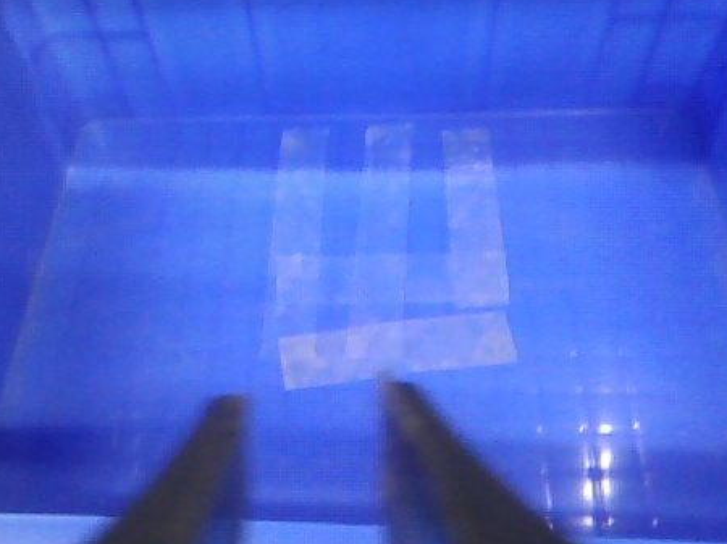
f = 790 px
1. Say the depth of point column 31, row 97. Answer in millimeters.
444 millimeters
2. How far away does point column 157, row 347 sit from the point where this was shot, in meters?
0.425 meters
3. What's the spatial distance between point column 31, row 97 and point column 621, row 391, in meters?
0.357 meters
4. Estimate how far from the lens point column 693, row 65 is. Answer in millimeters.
456 millimeters
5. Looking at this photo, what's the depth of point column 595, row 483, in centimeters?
37.6 centimeters
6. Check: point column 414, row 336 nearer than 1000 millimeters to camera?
yes
